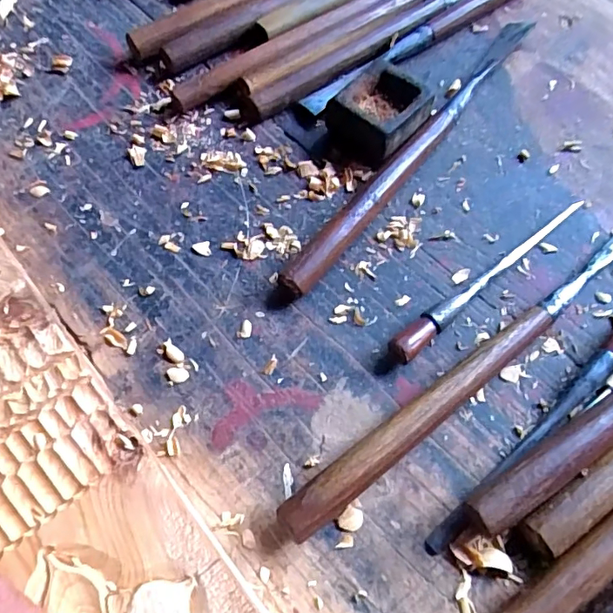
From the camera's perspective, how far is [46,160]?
0.324m

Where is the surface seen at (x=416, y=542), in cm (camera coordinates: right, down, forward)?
(4.8, 10.4, 22.9)

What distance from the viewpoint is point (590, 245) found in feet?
0.962

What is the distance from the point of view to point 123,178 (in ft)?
1.047

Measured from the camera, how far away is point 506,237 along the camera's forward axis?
297 mm

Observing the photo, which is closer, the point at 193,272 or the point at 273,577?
the point at 273,577

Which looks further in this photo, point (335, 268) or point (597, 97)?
point (597, 97)

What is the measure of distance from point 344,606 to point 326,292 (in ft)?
0.487

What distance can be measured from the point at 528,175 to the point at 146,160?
233 mm

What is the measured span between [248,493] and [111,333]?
10.8cm

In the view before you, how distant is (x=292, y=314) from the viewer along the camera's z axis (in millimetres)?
278

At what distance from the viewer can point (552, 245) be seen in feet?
0.956

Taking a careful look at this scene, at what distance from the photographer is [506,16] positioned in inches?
14.68

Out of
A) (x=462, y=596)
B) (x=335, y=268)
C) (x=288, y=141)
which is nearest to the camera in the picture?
(x=462, y=596)

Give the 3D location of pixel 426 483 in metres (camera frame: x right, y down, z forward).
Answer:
(0.055, 0.081, 0.240)

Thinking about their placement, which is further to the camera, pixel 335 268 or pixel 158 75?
pixel 158 75

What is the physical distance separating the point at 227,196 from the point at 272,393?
12.5 cm

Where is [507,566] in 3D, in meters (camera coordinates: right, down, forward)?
(0.085, 0.110, 0.221)

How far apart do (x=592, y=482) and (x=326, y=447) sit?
11.6cm

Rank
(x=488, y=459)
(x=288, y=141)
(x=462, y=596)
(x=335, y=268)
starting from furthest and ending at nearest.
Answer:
(x=288, y=141) > (x=335, y=268) > (x=488, y=459) > (x=462, y=596)

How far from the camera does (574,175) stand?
0.314 meters

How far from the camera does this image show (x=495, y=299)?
11.04 inches

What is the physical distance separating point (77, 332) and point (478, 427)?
20.8 cm
